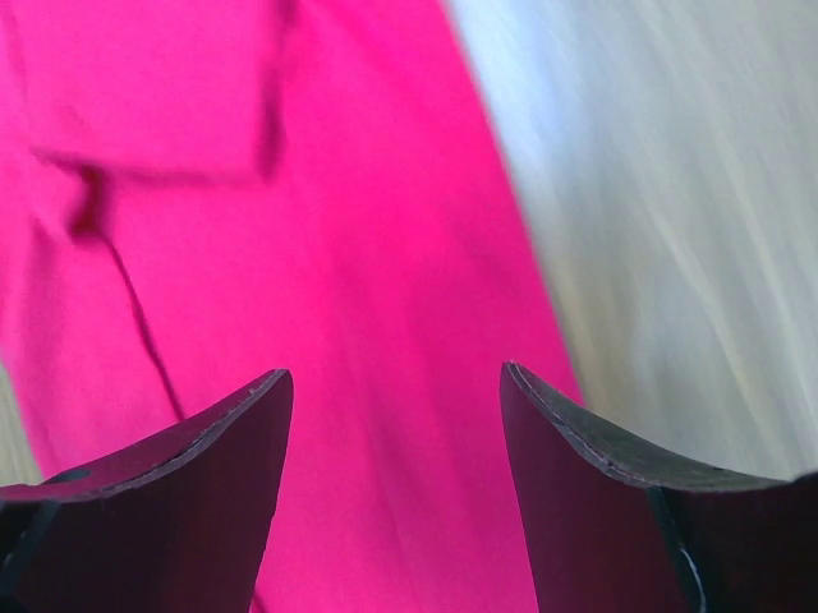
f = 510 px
the red fabric at column 299, row 194 sideways correction ... left by 4.1 cm
the red fabric at column 299, row 194 forward distance from tips along the gripper's pointing direction ... 9.3 cm
